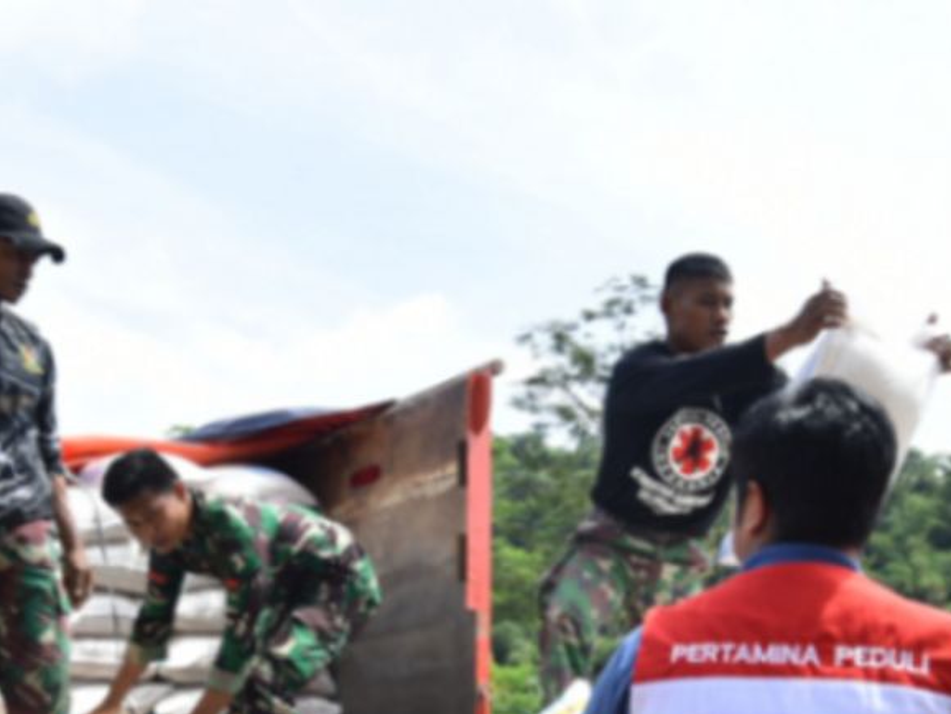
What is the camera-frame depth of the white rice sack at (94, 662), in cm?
476.2
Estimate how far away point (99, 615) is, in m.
4.820
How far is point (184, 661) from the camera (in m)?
4.758
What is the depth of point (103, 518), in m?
4.867
